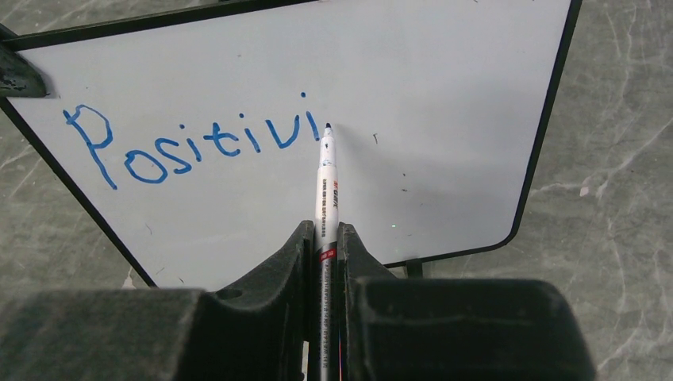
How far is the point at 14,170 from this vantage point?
0.341m

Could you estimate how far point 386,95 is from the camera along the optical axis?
0.628 feet

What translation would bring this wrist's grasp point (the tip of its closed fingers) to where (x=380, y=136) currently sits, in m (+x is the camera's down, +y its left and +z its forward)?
(-0.050, -0.028, 0.058)

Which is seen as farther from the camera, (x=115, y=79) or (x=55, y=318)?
(x=115, y=79)

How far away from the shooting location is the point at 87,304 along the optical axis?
35 millimetres

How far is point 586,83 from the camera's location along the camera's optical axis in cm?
35.2

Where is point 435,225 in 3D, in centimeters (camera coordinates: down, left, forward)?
(2.7, -7.0, 26.1)

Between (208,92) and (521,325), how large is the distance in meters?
0.184

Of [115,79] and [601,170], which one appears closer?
[115,79]

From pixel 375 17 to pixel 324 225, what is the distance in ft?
0.339

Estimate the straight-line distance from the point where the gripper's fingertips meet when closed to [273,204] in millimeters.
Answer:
92

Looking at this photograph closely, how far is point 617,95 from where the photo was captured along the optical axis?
34.8 centimetres

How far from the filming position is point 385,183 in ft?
0.754

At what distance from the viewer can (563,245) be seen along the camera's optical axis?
31.5 centimetres

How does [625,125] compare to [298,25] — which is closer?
[298,25]

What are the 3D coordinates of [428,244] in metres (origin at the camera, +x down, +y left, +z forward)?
(0.044, -0.069, 0.273)

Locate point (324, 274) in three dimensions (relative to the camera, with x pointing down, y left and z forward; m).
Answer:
(0.030, 0.007, 0.122)

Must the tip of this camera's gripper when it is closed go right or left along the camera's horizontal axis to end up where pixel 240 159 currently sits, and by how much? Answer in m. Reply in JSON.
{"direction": "left", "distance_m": 0.056}

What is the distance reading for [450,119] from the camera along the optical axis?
205mm

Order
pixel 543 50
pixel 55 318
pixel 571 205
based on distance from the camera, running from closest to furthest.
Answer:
pixel 55 318 < pixel 543 50 < pixel 571 205

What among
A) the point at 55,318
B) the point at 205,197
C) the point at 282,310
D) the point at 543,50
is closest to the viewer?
the point at 55,318

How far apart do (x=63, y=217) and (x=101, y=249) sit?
0.053 meters

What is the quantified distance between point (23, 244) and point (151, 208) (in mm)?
209

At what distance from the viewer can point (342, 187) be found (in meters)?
0.229

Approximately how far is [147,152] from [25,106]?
5.9 cm

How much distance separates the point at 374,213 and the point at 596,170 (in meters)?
0.242

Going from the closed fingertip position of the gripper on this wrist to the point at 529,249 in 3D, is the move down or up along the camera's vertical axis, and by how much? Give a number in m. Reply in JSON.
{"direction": "down", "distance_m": 0.037}
